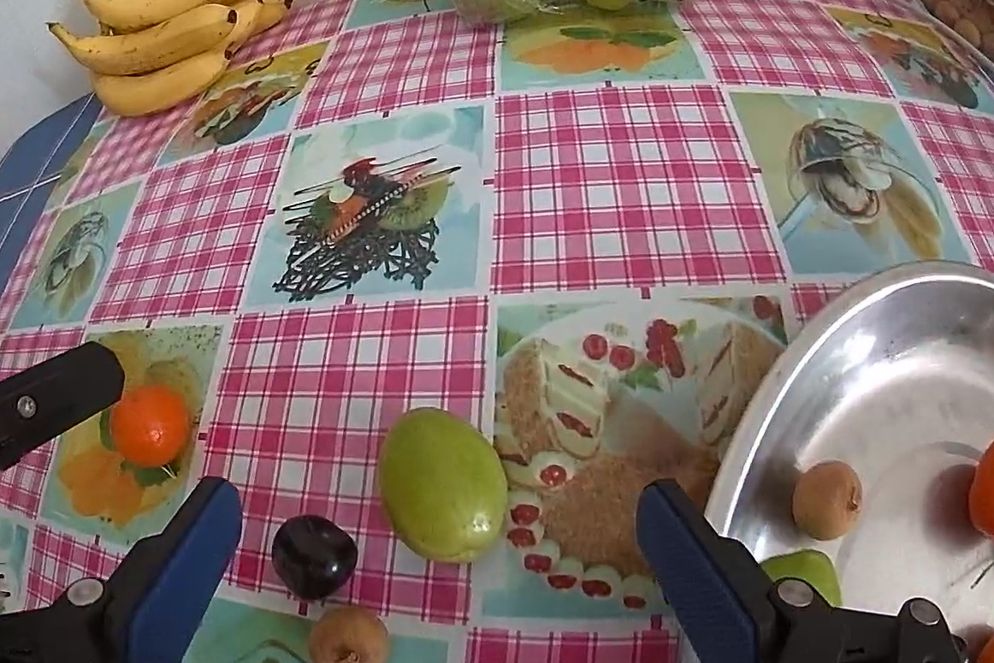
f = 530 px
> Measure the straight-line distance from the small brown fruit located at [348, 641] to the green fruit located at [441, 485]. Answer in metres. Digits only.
0.058
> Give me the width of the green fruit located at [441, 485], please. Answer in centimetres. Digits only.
3.9
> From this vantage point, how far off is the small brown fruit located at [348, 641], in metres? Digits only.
0.139
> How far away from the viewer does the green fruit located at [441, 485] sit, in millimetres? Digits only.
144
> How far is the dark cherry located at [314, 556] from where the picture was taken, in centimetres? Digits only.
15.4
